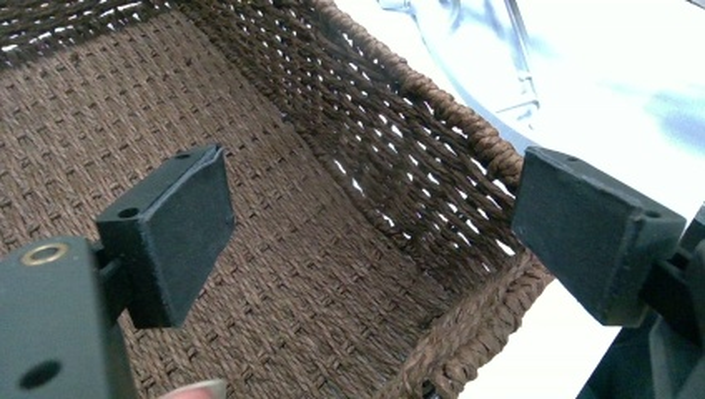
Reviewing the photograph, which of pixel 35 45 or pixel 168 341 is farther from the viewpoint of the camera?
pixel 35 45

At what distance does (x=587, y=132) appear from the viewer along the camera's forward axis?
32.0 centimetres

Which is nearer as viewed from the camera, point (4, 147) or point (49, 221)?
point (49, 221)

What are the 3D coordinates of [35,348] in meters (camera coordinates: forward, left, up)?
(0.046, 0.041, -0.019)

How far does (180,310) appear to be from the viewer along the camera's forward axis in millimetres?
77

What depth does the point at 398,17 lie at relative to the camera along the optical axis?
37.8 centimetres

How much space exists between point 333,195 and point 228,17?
6.29 inches

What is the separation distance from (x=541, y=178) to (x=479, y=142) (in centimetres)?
5.6

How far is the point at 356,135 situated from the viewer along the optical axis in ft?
0.714

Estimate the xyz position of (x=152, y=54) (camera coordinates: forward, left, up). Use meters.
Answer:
(0.309, 0.173, 0.126)

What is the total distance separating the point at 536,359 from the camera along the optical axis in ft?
0.700

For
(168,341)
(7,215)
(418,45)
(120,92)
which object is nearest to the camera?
(168,341)

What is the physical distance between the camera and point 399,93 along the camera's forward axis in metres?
0.165

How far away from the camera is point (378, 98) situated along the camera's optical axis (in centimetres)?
18.1

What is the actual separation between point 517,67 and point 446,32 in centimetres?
8.1

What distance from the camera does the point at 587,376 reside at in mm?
211

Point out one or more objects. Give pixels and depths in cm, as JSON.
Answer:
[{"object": "woven floor", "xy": [275, 275], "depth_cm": 22.2}]

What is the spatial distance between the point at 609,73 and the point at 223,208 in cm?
42.4
